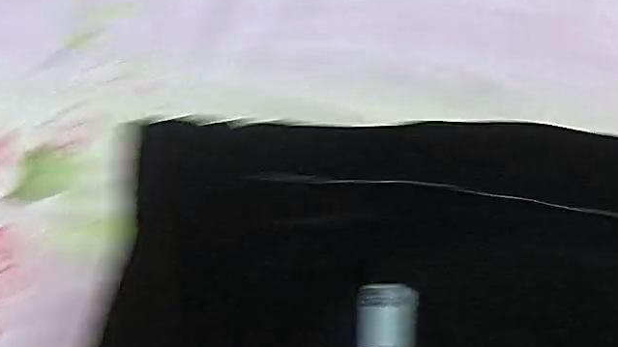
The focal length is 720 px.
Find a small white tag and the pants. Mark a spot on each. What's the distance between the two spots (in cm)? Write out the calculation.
Small white tag: pixel (387, 319), depth: about 31.2 cm
Pants: pixel (564, 282), depth: about 32.1 cm
Difference across the image: about 8.8 cm
Depth difference = 32.1 - 31.2 = 0.9 cm
Distance = sqrt(difference across the image^2 + depth difference^2) = sqrt(8.8^2 + 0.9^2) = 8.8 cm
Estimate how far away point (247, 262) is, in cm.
32.9
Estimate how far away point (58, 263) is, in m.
0.337
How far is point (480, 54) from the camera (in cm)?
42.4
